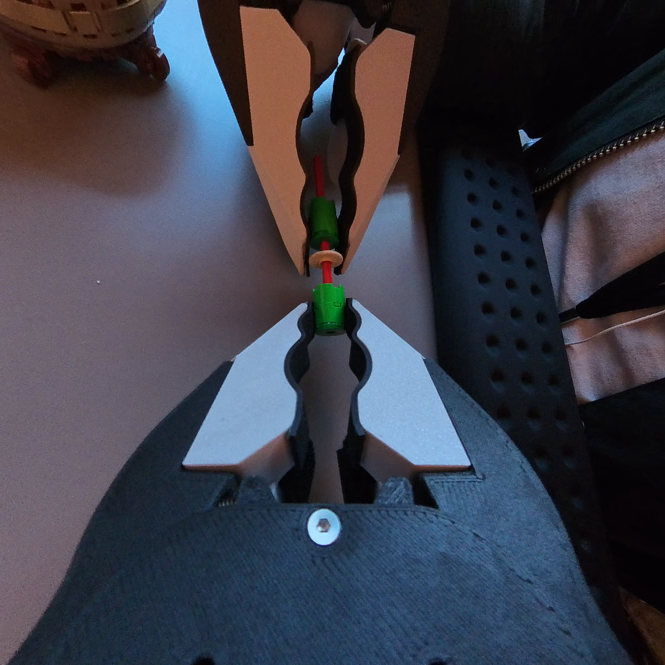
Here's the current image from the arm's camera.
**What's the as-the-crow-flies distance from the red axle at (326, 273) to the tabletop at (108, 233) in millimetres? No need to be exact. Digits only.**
113

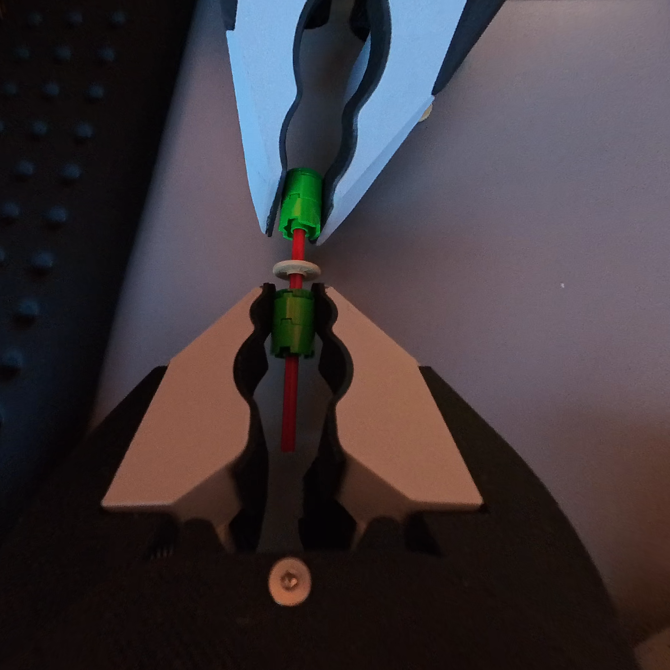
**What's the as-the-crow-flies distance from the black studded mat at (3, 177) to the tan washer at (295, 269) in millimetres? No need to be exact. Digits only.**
149

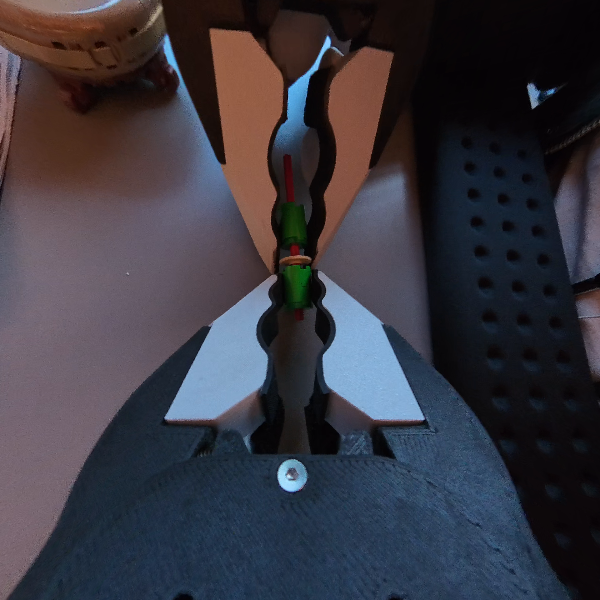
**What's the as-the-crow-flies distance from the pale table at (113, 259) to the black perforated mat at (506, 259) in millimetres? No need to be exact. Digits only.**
246

